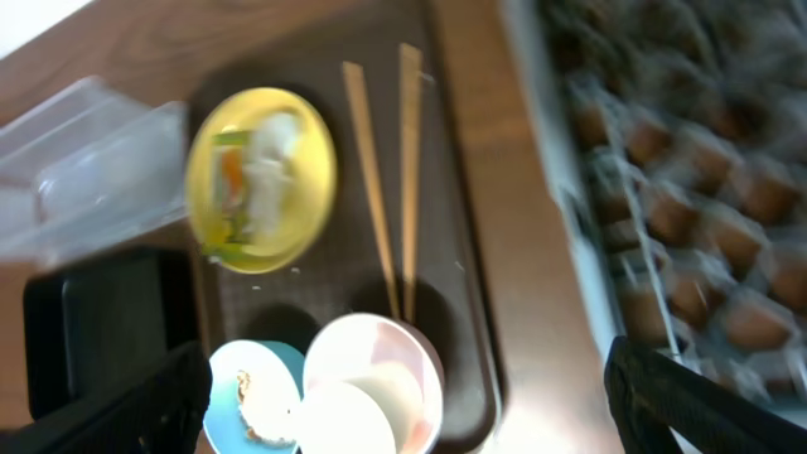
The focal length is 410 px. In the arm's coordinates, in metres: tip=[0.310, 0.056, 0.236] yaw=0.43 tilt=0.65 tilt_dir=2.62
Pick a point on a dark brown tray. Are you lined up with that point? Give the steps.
Dark brown tray: pixel (281, 303)
Going straight down, the gripper lands at: (529, 296)
Offset right in the picture ≈ -0.238 m
Offset up in the picture ≈ -0.014 m
Picture right, in the arm's axes = (cos(yaw), sin(yaw)) = (cos(0.43), sin(0.43)) = (0.909, 0.417)
Picture up, in the arm's axes = (-sin(yaw), cos(yaw)) = (-0.417, 0.909)
Move = offset right · picture right + offset up · picture up = -0.238 · (0.909, 0.417) + (-0.014) · (-0.417, 0.909) = (-0.211, -0.112) m
Target = tip + move = (0.310, 0.056) + (-0.211, -0.112) = (0.099, -0.056) m
Length of the move = √((-0.211)² + (-0.112)²) = 0.239 m
Lined up (within 0.02 m)? 0.239 ≥ 0.02, so no
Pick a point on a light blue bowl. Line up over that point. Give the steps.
Light blue bowl: pixel (242, 355)
Going straight down, the gripper lands at: (529, 296)
Offset right in the picture ≈ -0.267 m
Offset up in the picture ≈ -0.064 m
Picture right, in the arm's axes = (cos(yaw), sin(yaw)) = (cos(0.43), sin(0.43)) = (0.909, 0.417)
Picture up, in the arm's axes = (-sin(yaw), cos(yaw)) = (-0.417, 0.909)
Move = offset right · picture right + offset up · picture up = -0.267 · (0.909, 0.417) + (-0.064) · (-0.417, 0.909) = (-0.216, -0.170) m
Target = tip + move = (0.310, 0.056) + (-0.216, -0.170) = (0.094, -0.114) m
Length of the move = √((-0.216)² + (-0.170)²) = 0.275 m
Lined up before the move (within 0.02 m)? 0.275 ≥ 0.02, so no
